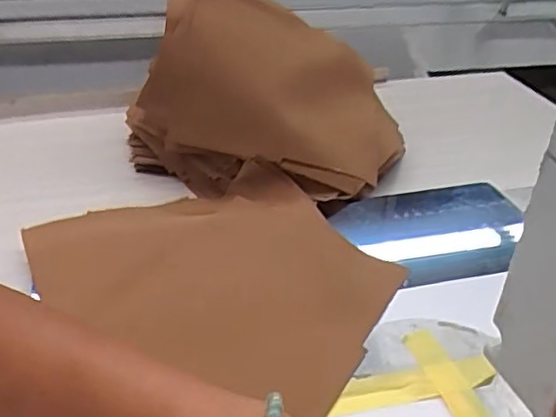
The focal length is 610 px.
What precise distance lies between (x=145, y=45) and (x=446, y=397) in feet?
2.750

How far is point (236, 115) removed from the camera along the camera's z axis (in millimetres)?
626

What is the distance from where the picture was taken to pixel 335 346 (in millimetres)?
463

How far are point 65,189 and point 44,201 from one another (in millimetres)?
31

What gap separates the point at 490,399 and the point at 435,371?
0.038 metres

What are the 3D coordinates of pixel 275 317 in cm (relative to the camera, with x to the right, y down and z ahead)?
(-0.2, 8.2, 46.1)

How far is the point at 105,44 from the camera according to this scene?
107.5 cm

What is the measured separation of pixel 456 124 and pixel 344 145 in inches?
8.91

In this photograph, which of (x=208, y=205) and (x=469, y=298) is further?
(x=208, y=205)

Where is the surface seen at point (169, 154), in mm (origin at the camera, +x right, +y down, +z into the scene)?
(-116, -58, 640)

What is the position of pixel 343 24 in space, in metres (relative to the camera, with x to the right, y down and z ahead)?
(0.135, -0.381, 1.255)

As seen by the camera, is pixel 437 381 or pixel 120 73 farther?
pixel 120 73

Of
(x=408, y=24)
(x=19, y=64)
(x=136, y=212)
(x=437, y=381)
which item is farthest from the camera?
(x=408, y=24)

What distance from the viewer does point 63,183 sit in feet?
2.138

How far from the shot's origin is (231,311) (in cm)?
45.0

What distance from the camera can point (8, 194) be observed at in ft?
2.047

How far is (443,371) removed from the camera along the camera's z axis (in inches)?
16.84

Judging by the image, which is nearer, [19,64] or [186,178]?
[186,178]

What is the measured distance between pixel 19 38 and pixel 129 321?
2.649 feet

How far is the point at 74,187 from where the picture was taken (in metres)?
0.644

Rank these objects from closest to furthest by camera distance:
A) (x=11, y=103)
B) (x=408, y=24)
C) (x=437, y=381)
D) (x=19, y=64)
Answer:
(x=437, y=381)
(x=11, y=103)
(x=19, y=64)
(x=408, y=24)

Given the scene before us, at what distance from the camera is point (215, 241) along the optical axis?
1.683 feet

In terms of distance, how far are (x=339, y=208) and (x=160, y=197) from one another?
0.183m
